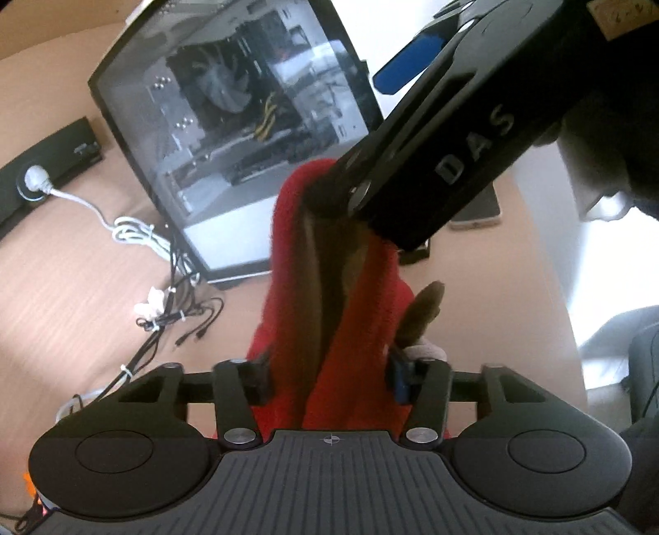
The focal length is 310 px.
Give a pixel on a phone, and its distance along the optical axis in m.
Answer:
[478, 214], 0.355 m

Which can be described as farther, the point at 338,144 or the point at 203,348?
the point at 203,348

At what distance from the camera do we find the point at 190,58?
264 millimetres

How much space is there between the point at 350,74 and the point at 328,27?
0.047 m

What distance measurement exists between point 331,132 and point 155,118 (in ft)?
0.811

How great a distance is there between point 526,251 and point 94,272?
569 mm

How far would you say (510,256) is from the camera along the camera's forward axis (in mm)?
285

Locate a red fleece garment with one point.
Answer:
[363, 313]

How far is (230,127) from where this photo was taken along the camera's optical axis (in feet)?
1.046

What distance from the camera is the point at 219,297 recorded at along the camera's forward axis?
46.8 centimetres

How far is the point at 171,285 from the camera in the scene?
0.476 m

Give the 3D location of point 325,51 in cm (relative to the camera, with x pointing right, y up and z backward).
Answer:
(-0.4, 19.7, -22.0)

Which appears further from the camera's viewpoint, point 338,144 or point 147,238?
point 147,238

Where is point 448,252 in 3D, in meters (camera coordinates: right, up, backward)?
(0.131, 0.028, -0.331)

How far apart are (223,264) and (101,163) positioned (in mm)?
279

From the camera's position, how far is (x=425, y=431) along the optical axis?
0.064m

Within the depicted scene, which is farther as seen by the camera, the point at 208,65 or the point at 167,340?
the point at 167,340

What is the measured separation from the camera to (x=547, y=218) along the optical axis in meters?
0.459

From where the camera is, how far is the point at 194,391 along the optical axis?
0.286ft
